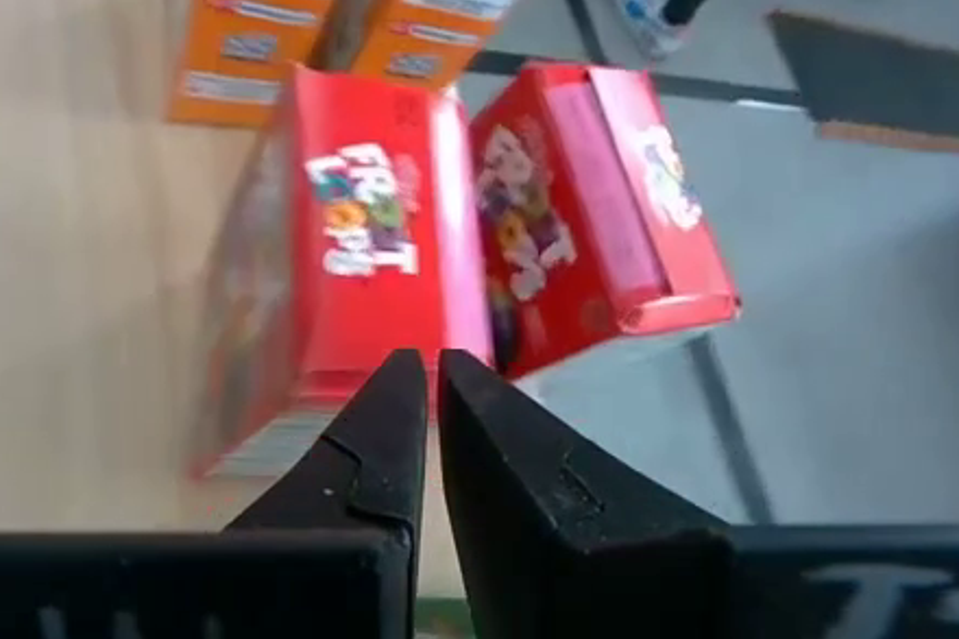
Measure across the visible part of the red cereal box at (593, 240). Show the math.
Actual size ≈ 7.1 cm
Edges: (546, 63), (620, 339)
Apparent size = √((620 − 546)² + (339 − 63)²) = 286 px
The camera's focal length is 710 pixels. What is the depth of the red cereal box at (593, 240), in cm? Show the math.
Depth = focal length × actual size / apparent size = 710 × 7.1 / 286 = 17.6 cm
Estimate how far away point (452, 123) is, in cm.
15.7
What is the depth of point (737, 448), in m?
1.466
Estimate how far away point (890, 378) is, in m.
1.739
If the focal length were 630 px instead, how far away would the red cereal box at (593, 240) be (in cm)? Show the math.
Depth = focal length × actual size / apparent size = 630 × 7.1 / 286 = 15.6 cm
